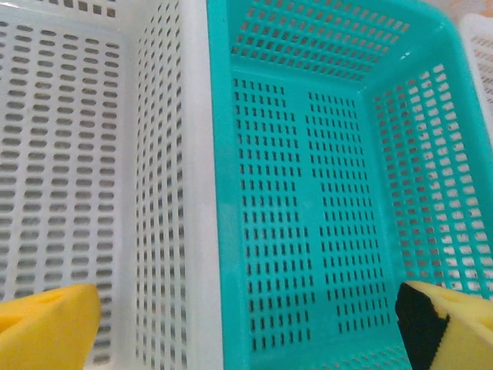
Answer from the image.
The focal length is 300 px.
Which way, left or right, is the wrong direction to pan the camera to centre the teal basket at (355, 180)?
left

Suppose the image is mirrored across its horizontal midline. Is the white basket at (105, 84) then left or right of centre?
left

